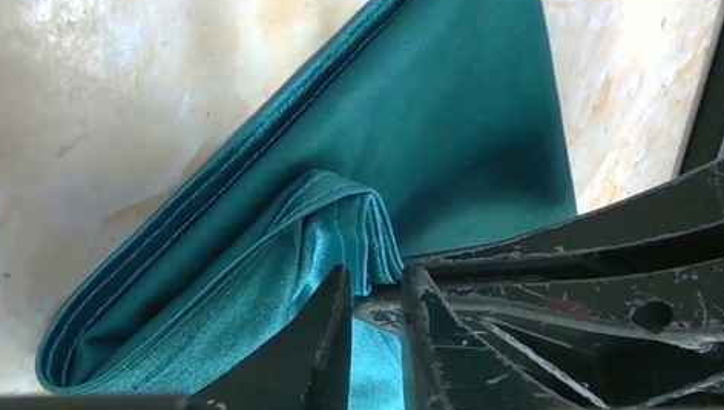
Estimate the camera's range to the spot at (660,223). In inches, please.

Estimated at 6.6 in.

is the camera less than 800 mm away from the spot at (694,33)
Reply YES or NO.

YES.

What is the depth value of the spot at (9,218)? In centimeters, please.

I'd say 11.7 cm.

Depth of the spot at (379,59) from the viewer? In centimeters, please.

Estimated at 16.6 cm.

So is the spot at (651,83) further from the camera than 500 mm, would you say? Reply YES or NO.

NO.

